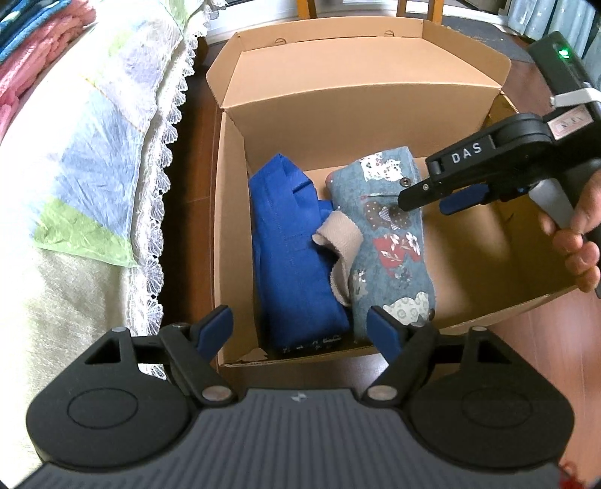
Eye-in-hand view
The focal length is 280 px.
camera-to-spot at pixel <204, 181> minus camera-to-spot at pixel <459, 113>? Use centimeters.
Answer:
~29.9 cm
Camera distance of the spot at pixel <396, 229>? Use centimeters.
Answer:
~23.9 cm
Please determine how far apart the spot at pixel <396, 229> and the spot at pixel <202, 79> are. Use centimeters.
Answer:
~80.8 cm
